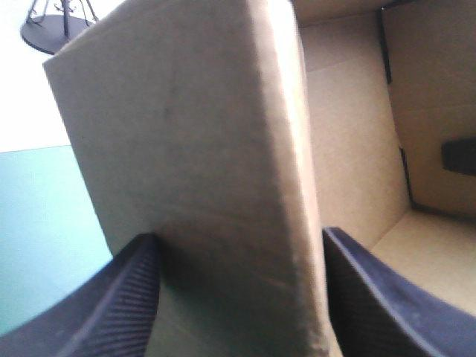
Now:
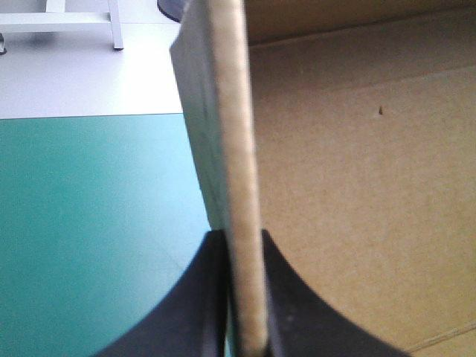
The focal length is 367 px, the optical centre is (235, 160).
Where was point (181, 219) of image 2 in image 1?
[75, 246]
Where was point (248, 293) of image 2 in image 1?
moved
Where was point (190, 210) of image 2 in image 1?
[83, 237]
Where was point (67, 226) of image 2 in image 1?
out of view
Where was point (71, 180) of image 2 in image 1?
out of view
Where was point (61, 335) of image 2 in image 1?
out of view
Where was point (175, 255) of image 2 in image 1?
[71, 280]
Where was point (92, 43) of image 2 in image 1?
out of view
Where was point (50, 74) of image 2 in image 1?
out of view
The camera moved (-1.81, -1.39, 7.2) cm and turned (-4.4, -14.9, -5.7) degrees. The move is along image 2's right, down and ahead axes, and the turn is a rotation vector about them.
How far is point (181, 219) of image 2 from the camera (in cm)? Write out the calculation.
Same point in image 1: (75, 246)
Lens distortion: small
Without the rotation = (75, 246) rotated by (4.4, 14.9, 5.7) degrees = (175, 201)
Shift in y = 201 − 219 = -18 px
Pixels from centre = 201 − 160 = 41 px
Depth = (focal length × move down − pixels from centre × move ahead) / shift = (367 × (-1.39) − 41 × 7.2) / (-18) = (-510.13 − 295.2) / (-18) = -805.33 / (-18) = 44.7 cm
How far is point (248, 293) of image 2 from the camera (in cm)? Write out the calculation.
Same point in image 1: it moved, so can't triangulate
Depth ≈ 8.0 cm
